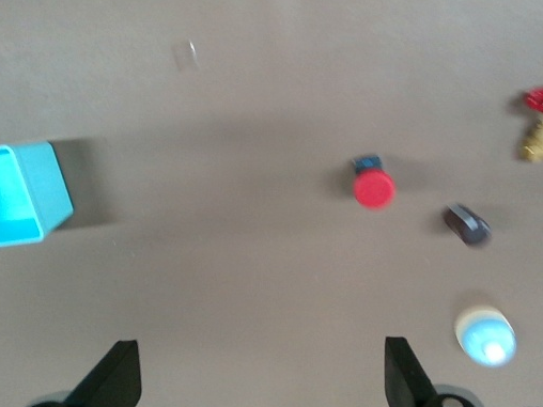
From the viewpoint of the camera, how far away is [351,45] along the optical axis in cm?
42.1

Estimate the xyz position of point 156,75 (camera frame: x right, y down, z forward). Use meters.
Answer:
(-0.128, -0.143, 0.463)

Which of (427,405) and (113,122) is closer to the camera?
(427,405)

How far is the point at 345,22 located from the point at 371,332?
372mm

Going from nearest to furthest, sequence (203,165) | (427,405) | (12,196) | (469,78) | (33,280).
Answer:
(427,405) < (469,78) < (203,165) < (12,196) < (33,280)

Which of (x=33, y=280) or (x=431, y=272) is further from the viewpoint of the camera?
(x=33, y=280)

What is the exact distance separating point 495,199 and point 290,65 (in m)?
0.271

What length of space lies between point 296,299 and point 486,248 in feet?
0.775

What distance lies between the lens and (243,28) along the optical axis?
1.419 feet

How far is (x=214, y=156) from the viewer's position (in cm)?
48.3

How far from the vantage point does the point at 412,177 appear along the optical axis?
456 mm

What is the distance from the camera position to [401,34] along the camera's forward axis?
1.347 ft

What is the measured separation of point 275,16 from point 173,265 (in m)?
0.323

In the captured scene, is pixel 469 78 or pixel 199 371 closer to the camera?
pixel 469 78

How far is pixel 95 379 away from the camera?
0.410 feet

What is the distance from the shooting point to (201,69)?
45.3cm

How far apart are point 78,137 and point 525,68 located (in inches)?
19.75

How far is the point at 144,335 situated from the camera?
582 mm

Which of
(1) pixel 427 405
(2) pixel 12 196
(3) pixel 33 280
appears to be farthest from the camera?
(3) pixel 33 280

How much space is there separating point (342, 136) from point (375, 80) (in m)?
0.068

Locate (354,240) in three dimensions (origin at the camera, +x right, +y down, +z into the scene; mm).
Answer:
(99, 44, 491)

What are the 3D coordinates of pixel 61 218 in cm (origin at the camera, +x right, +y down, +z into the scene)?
(-25.1, 1.8, 50.6)

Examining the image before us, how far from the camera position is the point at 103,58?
466 mm
